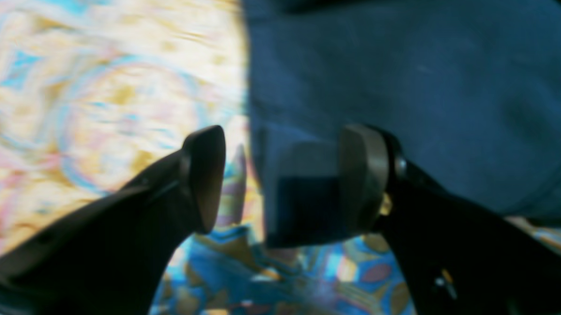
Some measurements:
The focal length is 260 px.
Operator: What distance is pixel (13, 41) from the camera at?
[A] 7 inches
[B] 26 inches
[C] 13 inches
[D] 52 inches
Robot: [A]
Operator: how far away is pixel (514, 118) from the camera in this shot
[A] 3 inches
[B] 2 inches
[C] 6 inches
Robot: [C]
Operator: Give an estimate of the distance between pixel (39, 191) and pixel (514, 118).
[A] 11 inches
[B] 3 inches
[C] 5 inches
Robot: [A]
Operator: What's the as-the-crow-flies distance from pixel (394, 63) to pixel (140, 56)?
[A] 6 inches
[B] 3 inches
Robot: [A]
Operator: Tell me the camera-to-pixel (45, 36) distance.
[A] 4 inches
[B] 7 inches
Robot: [B]
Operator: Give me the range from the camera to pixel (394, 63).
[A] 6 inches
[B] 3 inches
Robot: [A]
